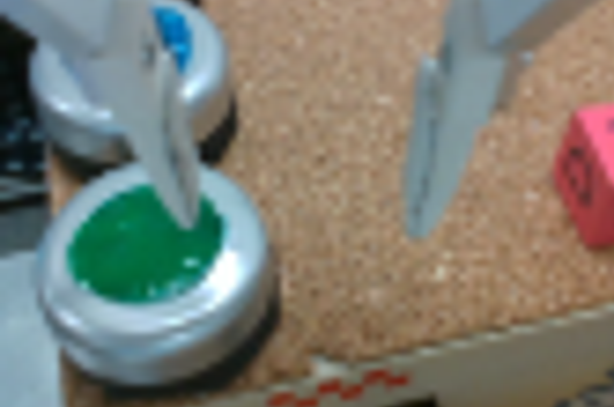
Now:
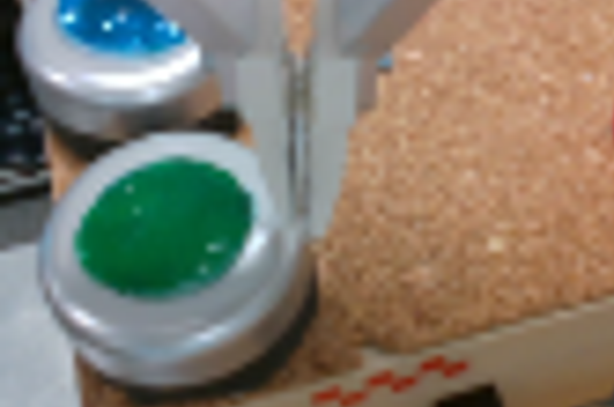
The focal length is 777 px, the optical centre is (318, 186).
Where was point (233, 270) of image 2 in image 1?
[202, 282]
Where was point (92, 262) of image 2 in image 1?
[81, 271]
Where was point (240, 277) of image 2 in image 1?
[209, 289]
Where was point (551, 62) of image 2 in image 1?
[505, 112]
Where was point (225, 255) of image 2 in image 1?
[197, 269]
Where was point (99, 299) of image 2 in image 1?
[86, 302]
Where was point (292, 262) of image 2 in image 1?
[255, 277]
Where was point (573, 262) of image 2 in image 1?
[505, 290]
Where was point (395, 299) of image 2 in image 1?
[347, 317]
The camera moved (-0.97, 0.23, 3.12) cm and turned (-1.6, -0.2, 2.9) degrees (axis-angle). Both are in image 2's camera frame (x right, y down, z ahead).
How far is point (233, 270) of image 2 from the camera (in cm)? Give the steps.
Same point in image 1: (202, 282)
Lens distortion: small
Without the rotation = (202, 282) rotated by (1.6, 0.2, -2.9) degrees = (210, 266)
Disparity in x = 210 - 233 = -23 px
Pixels from centre = 210 - 318 = -108 px
Depth = (focal length * move right - pixels from centre * move ahead) / disparity = (777 * (-0.97) - (-108) * 3.12) / (-23) = (-753.69 - (-336.96)) / (-23) = -416.73 / (-23) = 18.1 cm
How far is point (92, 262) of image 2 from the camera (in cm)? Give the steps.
Same point in image 1: (81, 271)
Lens distortion: small
Without the rotation = (81, 271) rotated by (1.6, 0.2, -2.9) degrees = (89, 261)
Disparity in x = 89 - 92 = -3 px, too small to triangulate
Estimated depth: about 19.1 cm
